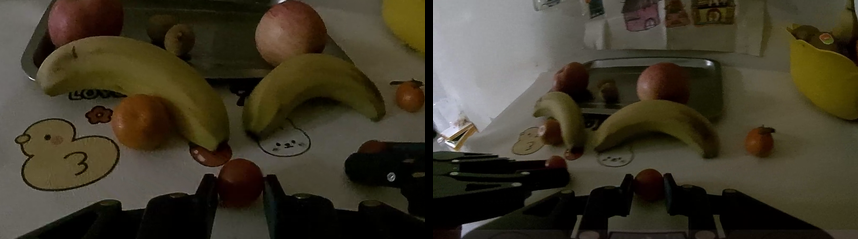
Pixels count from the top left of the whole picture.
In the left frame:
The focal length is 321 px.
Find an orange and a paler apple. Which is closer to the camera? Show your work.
Orange: at (141, 121), depth ≈ 17.7 cm
Paler apple: at (289, 32), depth ≈ 25.5 cm
Depths: 17.7 < 25.5
Closer to the camera: orange
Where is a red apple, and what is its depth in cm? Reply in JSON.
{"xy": [85, 12], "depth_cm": 22.8}
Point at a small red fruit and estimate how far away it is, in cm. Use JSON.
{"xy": [240, 182], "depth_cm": 15.2}
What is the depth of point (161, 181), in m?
0.177
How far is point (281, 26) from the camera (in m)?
0.256
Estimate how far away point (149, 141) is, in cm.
18.2
